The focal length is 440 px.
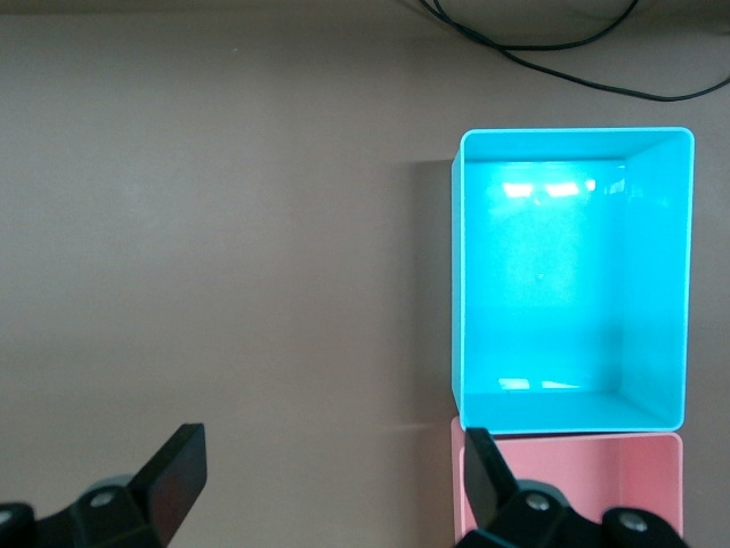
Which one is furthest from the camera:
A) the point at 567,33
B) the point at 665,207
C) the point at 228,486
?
the point at 228,486

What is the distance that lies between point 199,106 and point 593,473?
0.690m

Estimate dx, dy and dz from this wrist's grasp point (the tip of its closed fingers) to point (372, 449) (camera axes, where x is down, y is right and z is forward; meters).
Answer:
(0.167, 0.017, 0.413)

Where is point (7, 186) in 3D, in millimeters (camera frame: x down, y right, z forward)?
(-114, -459, 557)

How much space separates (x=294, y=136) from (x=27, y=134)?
0.338 m

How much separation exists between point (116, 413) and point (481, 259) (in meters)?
0.515

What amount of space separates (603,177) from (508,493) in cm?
54.2

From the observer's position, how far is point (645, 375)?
1.702ft

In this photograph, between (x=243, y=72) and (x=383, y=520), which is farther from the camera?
(x=383, y=520)

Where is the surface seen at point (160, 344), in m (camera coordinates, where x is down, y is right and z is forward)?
(0.088, -0.269, 0.569)

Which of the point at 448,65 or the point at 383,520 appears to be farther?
the point at 383,520

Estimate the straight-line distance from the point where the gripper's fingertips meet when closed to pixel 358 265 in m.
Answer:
0.404

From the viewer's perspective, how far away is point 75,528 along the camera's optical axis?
0.097 m

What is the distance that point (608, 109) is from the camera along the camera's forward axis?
21.54 inches

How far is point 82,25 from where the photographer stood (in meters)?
0.543

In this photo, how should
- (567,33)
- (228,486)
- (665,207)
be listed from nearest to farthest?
(665,207) < (567,33) < (228,486)

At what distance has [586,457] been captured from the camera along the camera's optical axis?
57.0 cm

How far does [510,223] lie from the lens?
0.556 meters

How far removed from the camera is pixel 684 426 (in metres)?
0.573

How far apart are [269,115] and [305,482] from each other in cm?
47.5

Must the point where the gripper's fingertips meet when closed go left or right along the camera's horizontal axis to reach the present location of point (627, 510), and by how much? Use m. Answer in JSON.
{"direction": "right", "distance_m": 0.070}

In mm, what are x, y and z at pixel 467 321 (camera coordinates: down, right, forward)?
(58, 127, 564)

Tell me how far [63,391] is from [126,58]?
43.4 centimetres

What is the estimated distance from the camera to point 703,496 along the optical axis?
0.578m

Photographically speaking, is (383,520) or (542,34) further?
(383,520)

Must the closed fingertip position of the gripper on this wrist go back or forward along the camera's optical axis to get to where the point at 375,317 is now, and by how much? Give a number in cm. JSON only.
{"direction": "forward", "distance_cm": 40.2}

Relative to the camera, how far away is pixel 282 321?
22.30 inches
